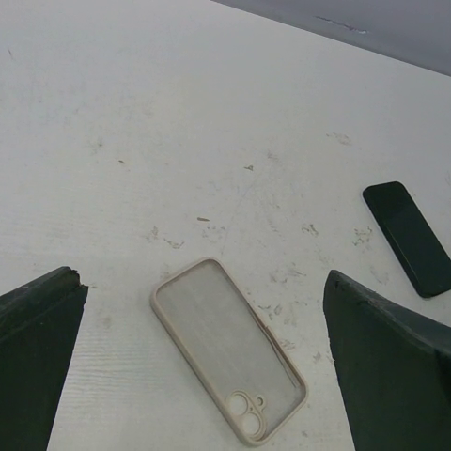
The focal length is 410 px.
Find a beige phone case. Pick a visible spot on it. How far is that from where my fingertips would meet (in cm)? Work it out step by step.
Where the fingertips would meet: pixel (199, 276), depth: about 14.9 cm
Beige phone case: pixel (237, 357), depth: about 34.7 cm
Ahead = object depth - fingertip depth = 34.7 - 14.9 = 19.8 cm
Right of the fingertips: about 2.5 cm
Down from the fingertips: about 9.1 cm
Total distance = sqrt(ahead^2 + right^2 + down^2) = sqrt(19.8^2 + 2.5^2 + 9.1^2) = 21.9 cm
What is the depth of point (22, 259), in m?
0.322
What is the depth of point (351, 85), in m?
0.592
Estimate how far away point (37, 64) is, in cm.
41.2
